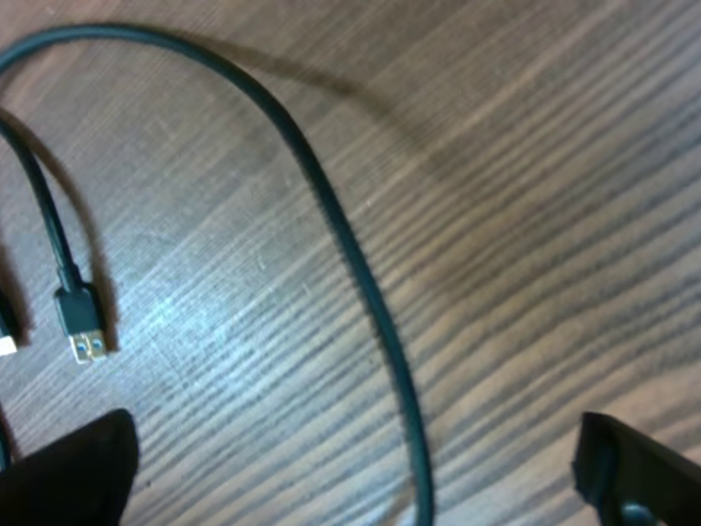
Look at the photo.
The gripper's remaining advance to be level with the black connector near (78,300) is 0.09 meters.
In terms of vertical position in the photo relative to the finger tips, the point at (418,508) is further down.
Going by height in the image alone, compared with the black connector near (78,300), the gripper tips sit lower.
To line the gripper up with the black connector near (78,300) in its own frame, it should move 0.11 meters left and 0.02 meters down.
